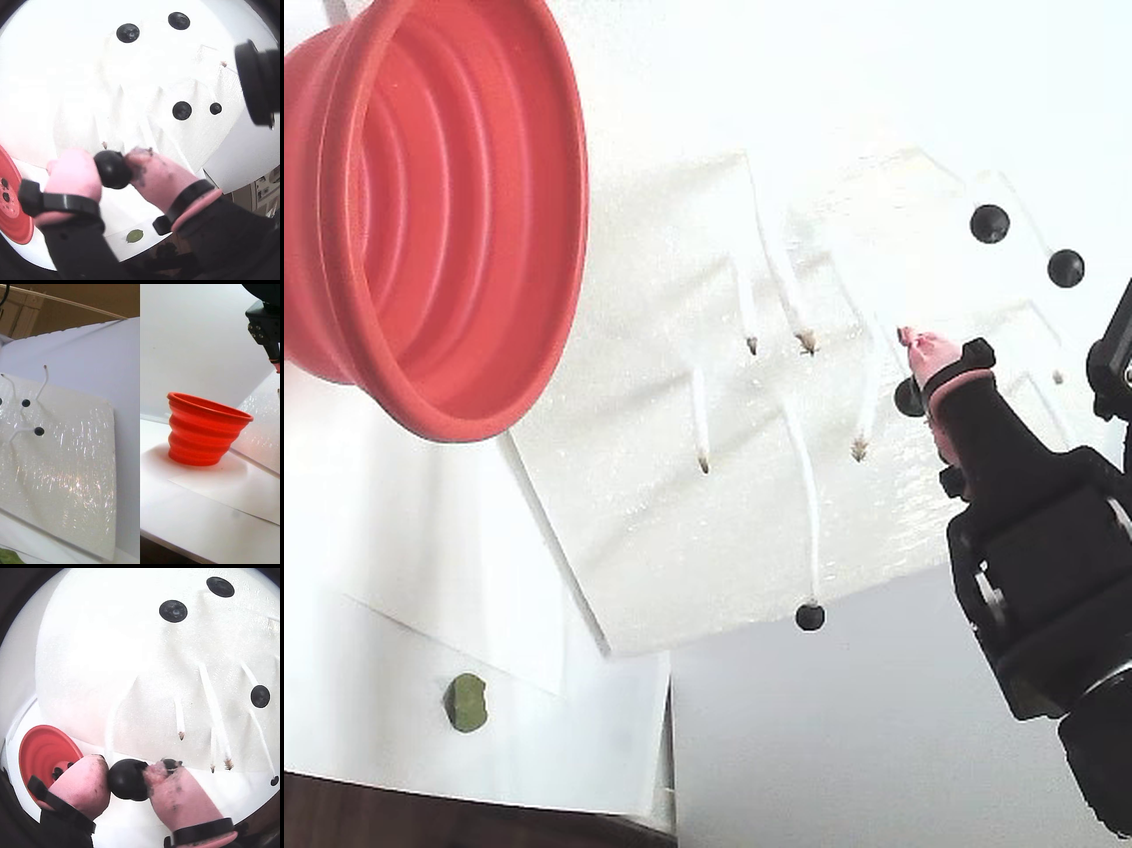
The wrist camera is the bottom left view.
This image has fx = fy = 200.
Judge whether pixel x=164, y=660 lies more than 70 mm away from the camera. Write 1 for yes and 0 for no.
1
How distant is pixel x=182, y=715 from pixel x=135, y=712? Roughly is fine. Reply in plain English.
About 30 mm.
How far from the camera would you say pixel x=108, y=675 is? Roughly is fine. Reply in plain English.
130 mm.
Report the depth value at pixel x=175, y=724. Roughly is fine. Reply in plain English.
Somewhere near 128 mm.
